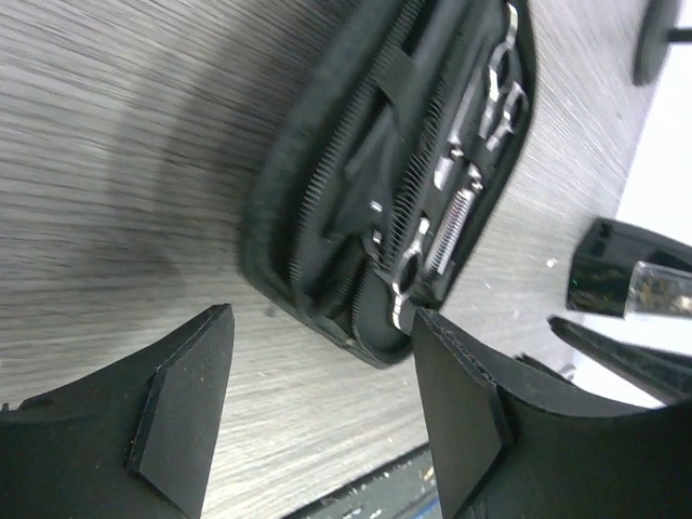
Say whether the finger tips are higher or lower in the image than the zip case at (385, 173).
lower
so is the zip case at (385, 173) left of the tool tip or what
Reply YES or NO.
NO
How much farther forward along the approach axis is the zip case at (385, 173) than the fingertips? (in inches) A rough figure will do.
~3in
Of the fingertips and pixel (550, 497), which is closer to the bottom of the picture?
pixel (550, 497)
